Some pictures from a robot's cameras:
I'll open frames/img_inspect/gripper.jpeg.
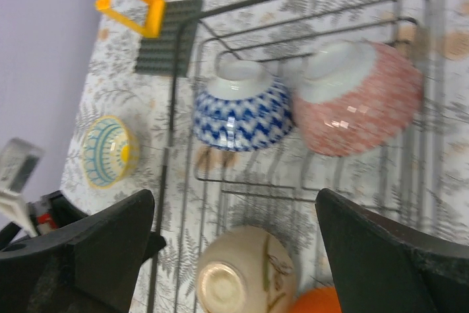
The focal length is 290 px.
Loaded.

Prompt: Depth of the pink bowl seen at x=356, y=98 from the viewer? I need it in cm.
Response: The depth is 22.1cm.

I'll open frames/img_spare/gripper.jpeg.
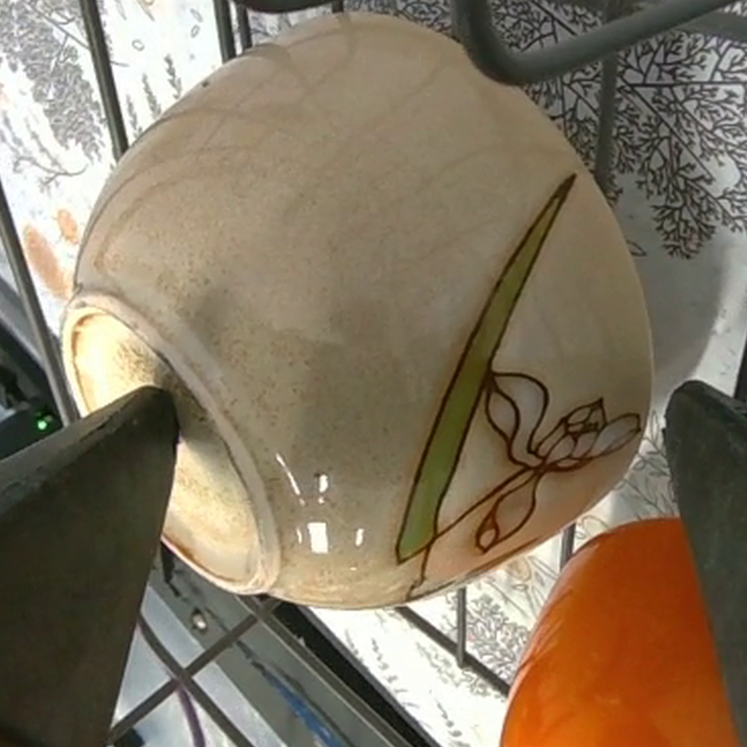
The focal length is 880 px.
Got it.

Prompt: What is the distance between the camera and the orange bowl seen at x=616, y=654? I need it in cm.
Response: Maybe 15.3cm.

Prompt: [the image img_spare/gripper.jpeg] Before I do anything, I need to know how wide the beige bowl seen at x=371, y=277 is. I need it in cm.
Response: Around 7.4cm, I'd say.

